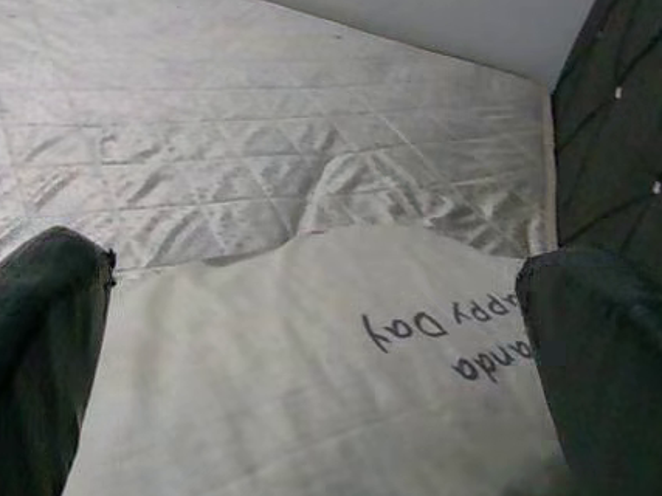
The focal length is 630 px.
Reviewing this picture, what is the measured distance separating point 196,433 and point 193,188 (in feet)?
1.559

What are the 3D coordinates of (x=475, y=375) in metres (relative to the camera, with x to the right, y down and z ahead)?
(0.085, 0.076, 0.388)

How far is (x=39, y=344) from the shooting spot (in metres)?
0.068

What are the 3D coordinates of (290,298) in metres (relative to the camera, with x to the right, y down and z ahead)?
(-0.027, 0.033, 0.415)

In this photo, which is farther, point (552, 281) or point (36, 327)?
point (552, 281)

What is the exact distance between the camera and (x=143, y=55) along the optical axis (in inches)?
38.75

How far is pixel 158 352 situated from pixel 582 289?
303mm

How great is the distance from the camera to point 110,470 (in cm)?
29.1

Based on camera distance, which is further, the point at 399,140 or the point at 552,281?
the point at 399,140

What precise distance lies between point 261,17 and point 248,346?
3.250 ft

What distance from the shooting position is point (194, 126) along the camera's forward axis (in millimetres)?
853

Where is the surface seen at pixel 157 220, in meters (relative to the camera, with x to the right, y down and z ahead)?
(-0.194, -0.030, 0.687)

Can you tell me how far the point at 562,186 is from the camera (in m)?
0.905

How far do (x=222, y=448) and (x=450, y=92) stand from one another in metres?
0.929

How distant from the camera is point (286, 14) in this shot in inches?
49.14

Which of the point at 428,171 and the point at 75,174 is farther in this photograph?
the point at 428,171

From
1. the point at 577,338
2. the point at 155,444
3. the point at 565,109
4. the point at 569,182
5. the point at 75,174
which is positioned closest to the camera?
the point at 577,338

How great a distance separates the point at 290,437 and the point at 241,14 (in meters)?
1.045

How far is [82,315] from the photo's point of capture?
8.5cm

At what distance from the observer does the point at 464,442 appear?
35.9cm

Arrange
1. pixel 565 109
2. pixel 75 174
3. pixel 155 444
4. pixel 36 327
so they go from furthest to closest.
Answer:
pixel 565 109 → pixel 75 174 → pixel 155 444 → pixel 36 327

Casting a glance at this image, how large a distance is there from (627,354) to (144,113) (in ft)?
2.778

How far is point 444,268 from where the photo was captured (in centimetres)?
48.0
